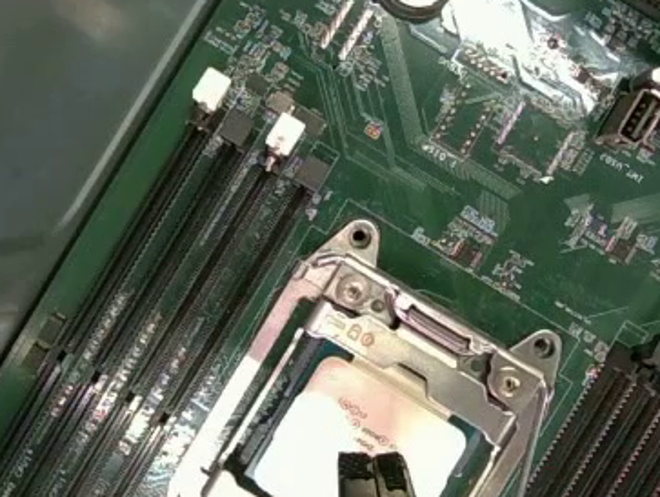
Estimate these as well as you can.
distance from the surface at (351, 253) to the surface at (13, 31) (centimeters) = 10.5
camera-to-surface at (351, 253) distance (centimeters) = 18.7
front-most of the surface at (510, 192), the surface at (13, 31) = surface at (13, 31)
which nearer the surface at (53, 186) or the surface at (377, 319) = surface at (53, 186)
more remote of the surface at (108, 37) and the surface at (619, 99) = surface at (619, 99)
estimated 3D distance, the surface at (619, 99) to the surface at (510, 192) (centimeters) = 3.8
